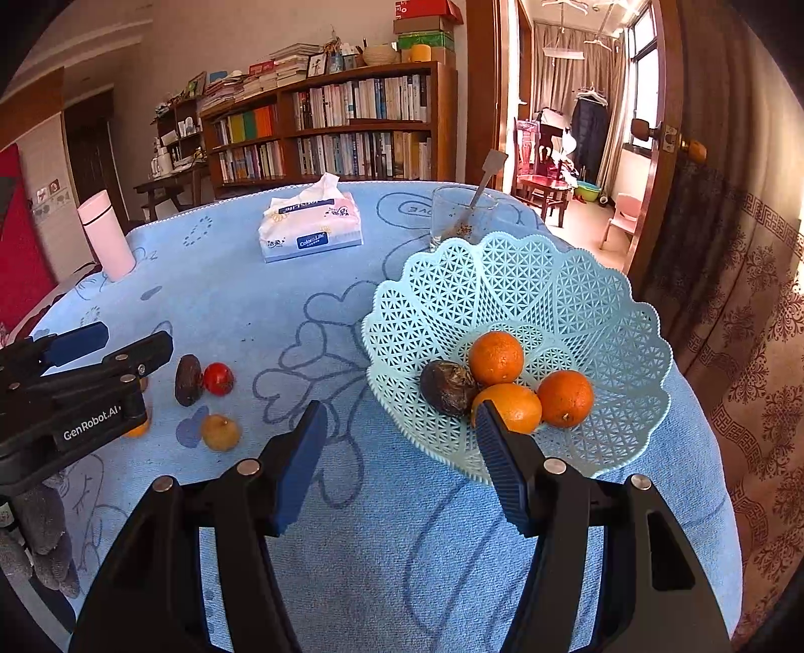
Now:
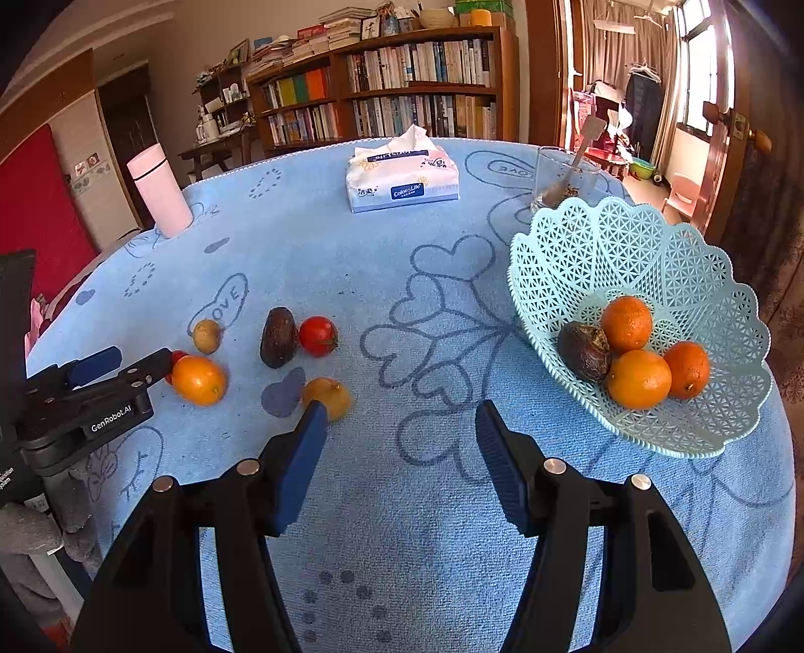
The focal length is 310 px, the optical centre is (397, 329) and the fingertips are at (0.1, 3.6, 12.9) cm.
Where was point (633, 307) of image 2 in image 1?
[496, 342]
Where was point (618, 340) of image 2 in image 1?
[482, 375]
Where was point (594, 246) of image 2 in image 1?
[478, 282]
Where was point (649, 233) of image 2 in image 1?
[539, 263]
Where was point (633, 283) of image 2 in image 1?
[522, 314]
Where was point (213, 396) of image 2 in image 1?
[141, 429]
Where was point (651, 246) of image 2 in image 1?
[542, 276]
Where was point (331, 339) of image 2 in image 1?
[227, 382]
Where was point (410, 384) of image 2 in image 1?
[287, 420]
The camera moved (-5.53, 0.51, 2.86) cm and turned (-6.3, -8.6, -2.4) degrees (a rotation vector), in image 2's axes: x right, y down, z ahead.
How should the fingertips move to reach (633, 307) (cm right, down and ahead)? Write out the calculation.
In image 1: (496, 342)
Lens distortion: too large to triangulate
Estimated depth ≈ 15.2 cm
Right of the camera ≈ 14.7 cm
Down from the camera ≈ -1.4 cm
Offset = (right, down, depth) - fingertips = (14.7, -1.4, 15.2) - (0.1, 3.6, 12.9) = (14.6, -5.0, 2.3) cm
Between the fingers? no
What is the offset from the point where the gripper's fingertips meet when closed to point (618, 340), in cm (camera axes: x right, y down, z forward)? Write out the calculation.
In image 1: (482, 375)
Lens distortion: too large to triangulate
Estimated depth ≈ 15.6 cm
Right of the camera ≈ 13.6 cm
Down from the camera ≈ 0.7 cm
Offset = (right, down, depth) - fingertips = (13.6, 0.7, 15.6) - (0.1, 3.6, 12.9) = (13.5, -2.9, 2.7) cm
Between the fingers? no
